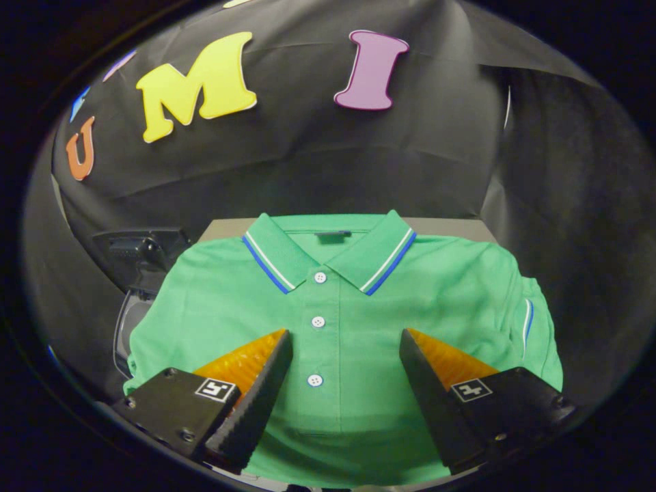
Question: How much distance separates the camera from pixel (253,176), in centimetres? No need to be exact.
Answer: 58 cm

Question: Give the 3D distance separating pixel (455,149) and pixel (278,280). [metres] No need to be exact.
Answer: 0.56 m

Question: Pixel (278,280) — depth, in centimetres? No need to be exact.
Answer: 18 cm

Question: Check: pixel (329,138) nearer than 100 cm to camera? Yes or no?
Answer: yes

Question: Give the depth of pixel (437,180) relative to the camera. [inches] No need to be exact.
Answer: 21 in

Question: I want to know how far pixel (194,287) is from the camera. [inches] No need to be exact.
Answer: 7 in

